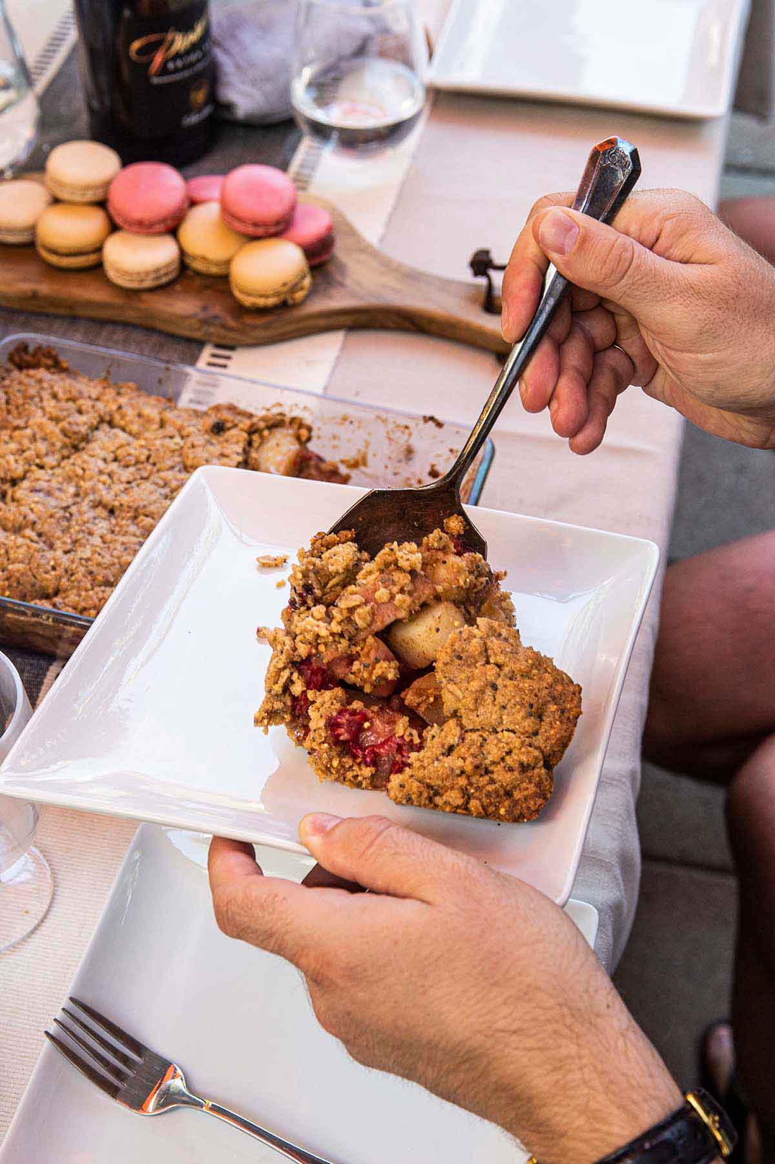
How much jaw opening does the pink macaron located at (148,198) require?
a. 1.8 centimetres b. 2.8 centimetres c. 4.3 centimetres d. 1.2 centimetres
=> c
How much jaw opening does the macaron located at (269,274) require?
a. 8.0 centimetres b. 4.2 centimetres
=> b
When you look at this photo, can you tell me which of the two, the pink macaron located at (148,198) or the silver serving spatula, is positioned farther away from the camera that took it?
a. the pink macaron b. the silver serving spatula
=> a
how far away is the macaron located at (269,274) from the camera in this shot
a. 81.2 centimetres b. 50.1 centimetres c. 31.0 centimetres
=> a
